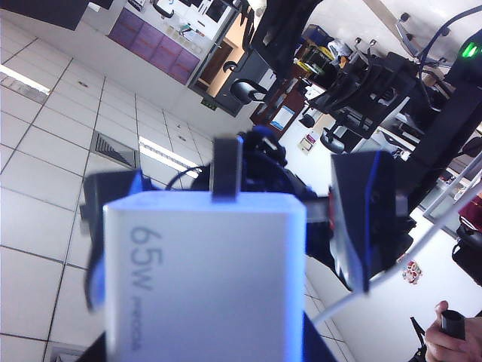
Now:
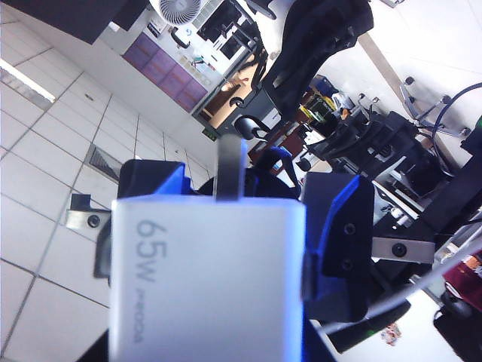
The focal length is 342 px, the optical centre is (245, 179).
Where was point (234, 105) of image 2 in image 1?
[228, 70]
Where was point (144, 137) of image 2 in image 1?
[144, 117]
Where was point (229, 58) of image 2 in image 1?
[216, 21]
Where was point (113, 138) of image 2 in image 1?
[114, 122]
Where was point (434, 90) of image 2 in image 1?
[433, 24]
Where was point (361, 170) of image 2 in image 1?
[366, 117]
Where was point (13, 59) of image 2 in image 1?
[1, 57]
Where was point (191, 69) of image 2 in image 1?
[180, 39]
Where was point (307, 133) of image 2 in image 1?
[307, 88]
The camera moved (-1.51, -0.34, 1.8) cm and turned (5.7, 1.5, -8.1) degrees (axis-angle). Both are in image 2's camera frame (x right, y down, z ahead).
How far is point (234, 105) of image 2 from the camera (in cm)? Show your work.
Match in image 1: (228, 70)
Lens distortion: small
Without the rotation = (228, 70) rotated by (-5.7, -1.5, 8.1) degrees = (232, 104)
Disparity in x = 232 − 234 = -2 px, too small to triangulate
Depth by eye ≈ 339.0 cm
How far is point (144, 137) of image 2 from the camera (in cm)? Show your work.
Match in image 1: (144, 117)
Lens distortion: small
Without the rotation = (144, 117) rotated by (-5.7, -1.5, 8.1) degrees = (143, 137)
Disparity in x = 143 − 144 = -1 px, too small to triangulate
Depth by eye ≈ 562.8 cm
